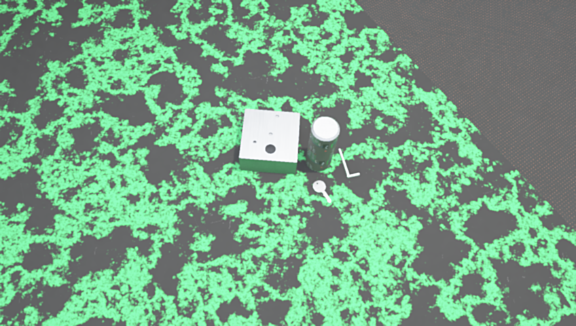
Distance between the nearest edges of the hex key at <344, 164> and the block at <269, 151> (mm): 87
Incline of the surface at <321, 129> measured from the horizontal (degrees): 0
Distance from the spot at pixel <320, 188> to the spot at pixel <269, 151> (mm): 128
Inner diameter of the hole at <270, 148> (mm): 23
